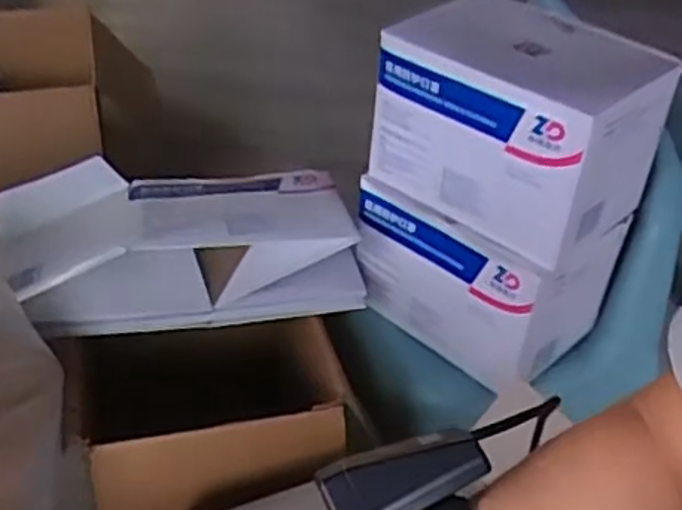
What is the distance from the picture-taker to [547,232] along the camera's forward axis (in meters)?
0.916

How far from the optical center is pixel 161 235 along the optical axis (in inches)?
39.00

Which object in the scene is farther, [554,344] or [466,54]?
[554,344]

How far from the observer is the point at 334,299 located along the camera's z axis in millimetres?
1065

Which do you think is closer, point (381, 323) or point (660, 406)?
point (660, 406)

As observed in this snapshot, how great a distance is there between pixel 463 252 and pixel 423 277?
0.303 ft

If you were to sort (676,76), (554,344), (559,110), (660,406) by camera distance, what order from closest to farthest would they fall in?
(660,406), (559,110), (676,76), (554,344)

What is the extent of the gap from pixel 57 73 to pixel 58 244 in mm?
1428

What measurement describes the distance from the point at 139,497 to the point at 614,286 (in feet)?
2.042

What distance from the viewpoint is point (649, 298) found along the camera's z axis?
110.8 cm

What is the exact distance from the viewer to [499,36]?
3.250 feet

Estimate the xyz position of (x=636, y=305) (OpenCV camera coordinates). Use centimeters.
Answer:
(37.8, 6.5, 110.6)

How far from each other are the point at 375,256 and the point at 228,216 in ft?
0.660

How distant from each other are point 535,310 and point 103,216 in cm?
53.4

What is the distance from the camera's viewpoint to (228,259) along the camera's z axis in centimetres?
100.4

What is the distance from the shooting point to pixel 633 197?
3.358ft

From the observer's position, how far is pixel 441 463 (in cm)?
36.7

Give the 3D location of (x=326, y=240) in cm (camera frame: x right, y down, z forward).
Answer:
(-1.7, -1.8, 102.7)

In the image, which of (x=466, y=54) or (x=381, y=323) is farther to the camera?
(x=381, y=323)

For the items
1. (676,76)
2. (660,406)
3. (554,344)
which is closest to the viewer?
(660,406)

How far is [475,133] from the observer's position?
3.031 ft

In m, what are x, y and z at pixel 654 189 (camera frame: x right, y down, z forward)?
(0.379, -0.079, 1.043)

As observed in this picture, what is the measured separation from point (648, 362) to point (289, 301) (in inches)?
18.81
